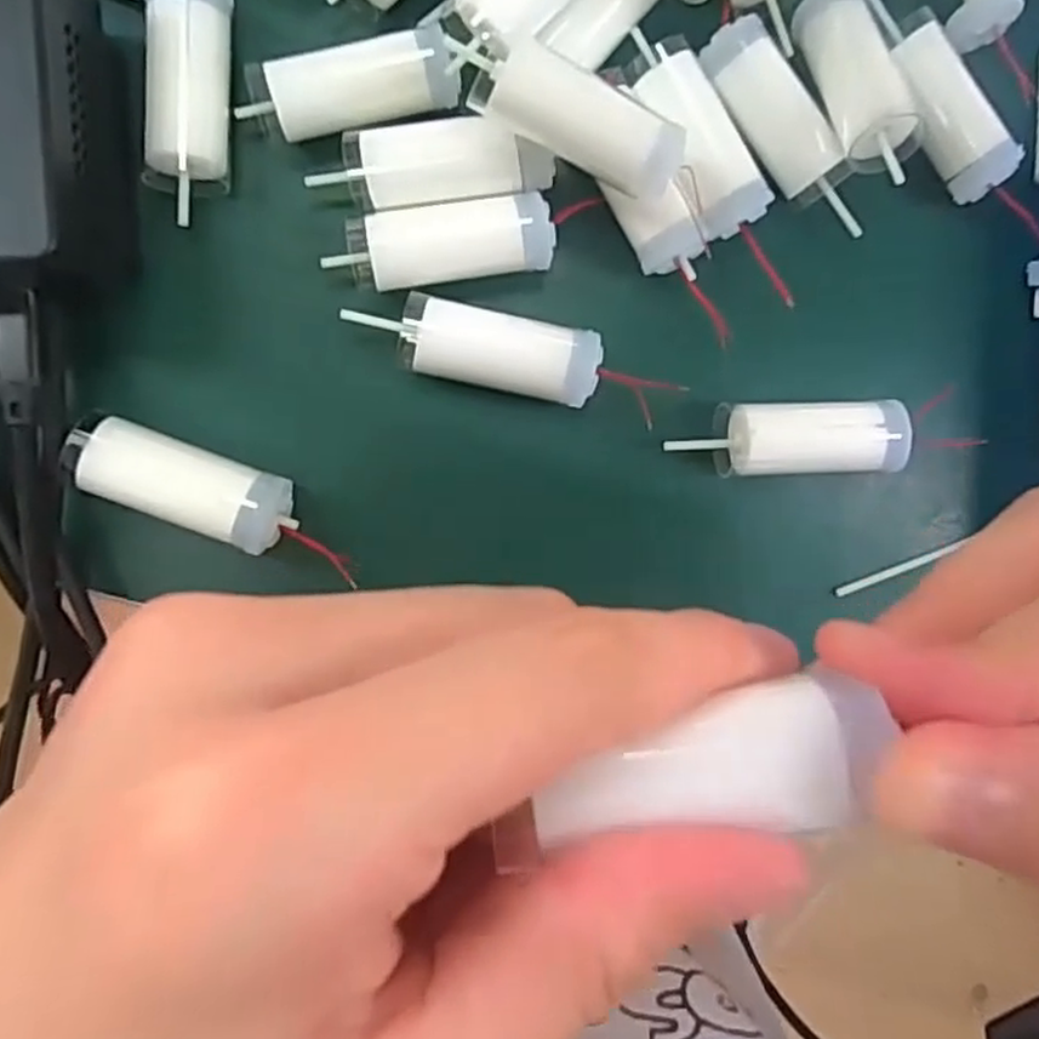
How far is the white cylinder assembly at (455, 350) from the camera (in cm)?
23.6
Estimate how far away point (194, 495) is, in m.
0.21
